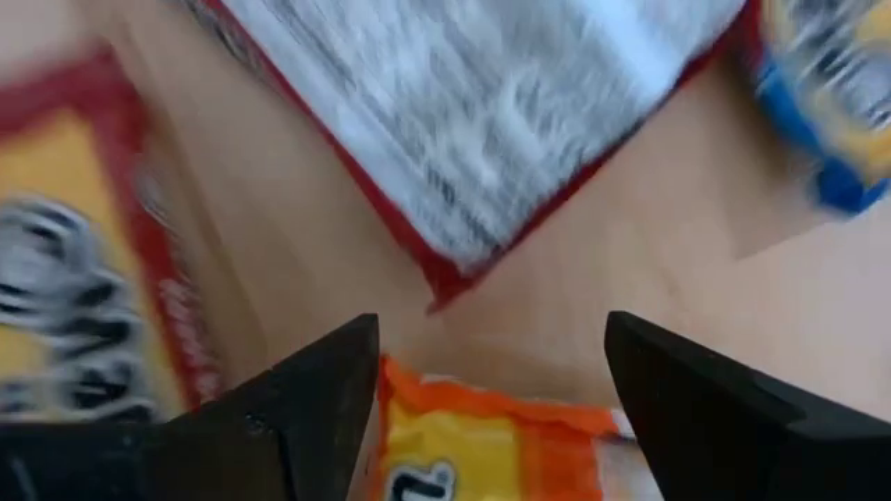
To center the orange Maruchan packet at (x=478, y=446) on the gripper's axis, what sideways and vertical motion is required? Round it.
left by 0 cm; down by 2 cm
